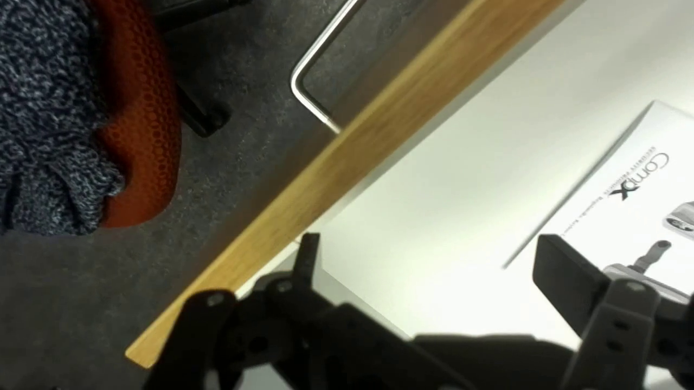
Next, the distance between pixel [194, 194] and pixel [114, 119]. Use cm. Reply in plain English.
~69.3 cm
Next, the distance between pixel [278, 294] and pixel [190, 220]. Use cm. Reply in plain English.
~132.2 cm
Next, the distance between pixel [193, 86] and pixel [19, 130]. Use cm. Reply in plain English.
~59.0 cm
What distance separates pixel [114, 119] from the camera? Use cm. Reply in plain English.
It's roughly 59.6 cm from the lens.
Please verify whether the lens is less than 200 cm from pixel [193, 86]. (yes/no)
yes
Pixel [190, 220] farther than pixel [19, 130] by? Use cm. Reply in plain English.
About 81.4 cm.
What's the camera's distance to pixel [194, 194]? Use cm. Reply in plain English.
Roughly 126.7 cm from the viewpoint.
